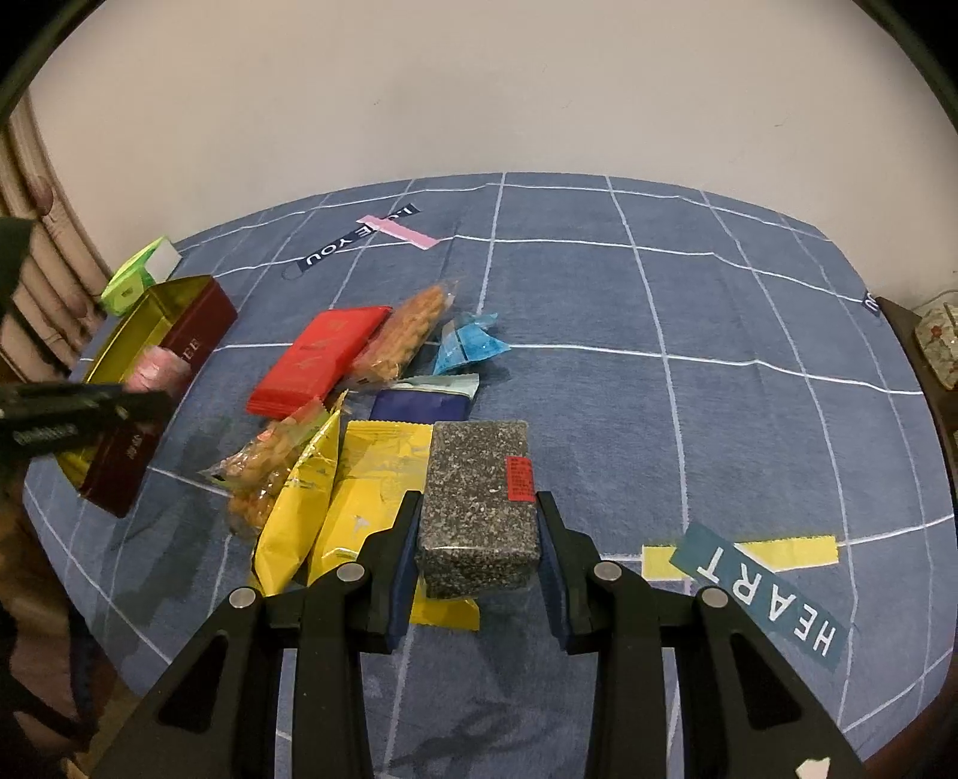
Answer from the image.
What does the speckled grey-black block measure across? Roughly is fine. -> 3 cm
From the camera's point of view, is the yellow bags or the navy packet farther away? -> The navy packet
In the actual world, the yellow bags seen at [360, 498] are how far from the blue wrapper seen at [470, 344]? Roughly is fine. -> 10 cm
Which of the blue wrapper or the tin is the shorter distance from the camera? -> The blue wrapper
